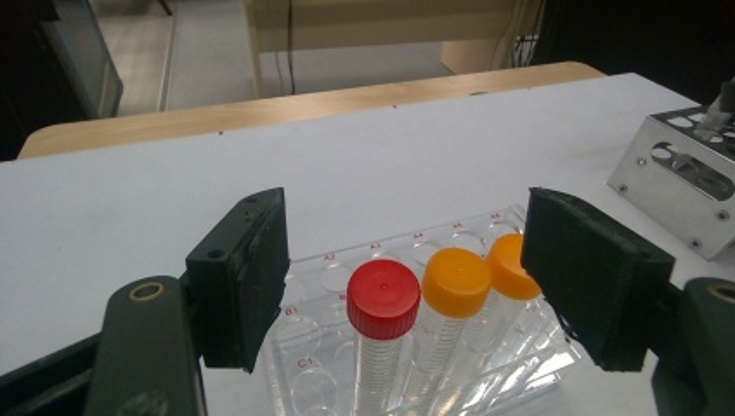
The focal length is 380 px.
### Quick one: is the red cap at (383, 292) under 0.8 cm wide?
no

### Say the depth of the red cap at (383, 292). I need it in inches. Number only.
4.0

